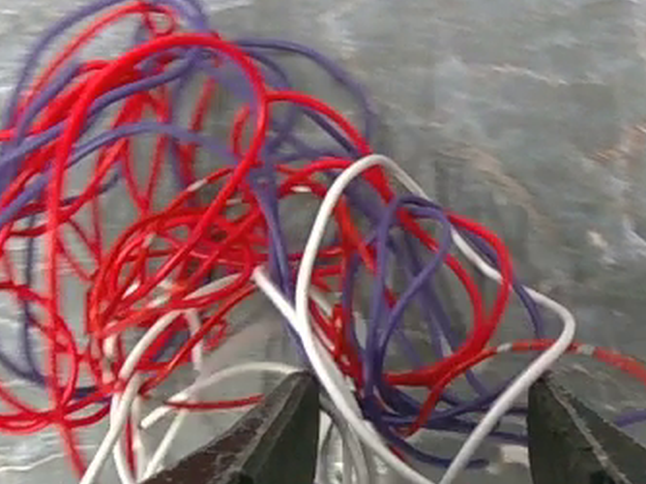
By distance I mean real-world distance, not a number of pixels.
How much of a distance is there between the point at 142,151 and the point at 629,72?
120mm

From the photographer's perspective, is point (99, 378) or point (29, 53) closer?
point (99, 378)

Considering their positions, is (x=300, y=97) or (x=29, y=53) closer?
(x=300, y=97)

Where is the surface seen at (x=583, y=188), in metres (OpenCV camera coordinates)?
(0.058, -0.012, 0.164)

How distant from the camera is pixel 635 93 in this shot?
0.163 meters

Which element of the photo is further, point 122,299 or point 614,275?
point 122,299

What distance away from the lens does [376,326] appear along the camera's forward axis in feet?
0.530

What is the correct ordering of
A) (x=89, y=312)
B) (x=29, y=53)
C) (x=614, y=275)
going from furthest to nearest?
(x=29, y=53), (x=89, y=312), (x=614, y=275)

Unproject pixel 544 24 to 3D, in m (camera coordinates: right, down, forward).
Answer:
(0.051, -0.050, 0.172)

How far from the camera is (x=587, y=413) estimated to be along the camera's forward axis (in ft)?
0.375

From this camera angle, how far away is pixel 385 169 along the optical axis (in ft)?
0.574

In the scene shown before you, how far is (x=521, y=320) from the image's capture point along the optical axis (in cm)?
16.5

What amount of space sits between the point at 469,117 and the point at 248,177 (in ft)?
0.171

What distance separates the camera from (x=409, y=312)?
0.568 ft

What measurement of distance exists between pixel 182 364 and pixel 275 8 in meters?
0.091

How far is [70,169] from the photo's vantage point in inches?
8.13

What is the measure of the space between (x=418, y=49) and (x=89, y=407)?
120mm

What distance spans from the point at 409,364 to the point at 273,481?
0.072 meters

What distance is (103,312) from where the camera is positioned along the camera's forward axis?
180 millimetres

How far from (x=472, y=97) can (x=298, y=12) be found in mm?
49

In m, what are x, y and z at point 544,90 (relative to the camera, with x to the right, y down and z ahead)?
(0.050, -0.035, 0.170)

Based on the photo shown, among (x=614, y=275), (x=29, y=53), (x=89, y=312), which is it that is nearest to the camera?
(x=614, y=275)

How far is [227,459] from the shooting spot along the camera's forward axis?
0.332 feet
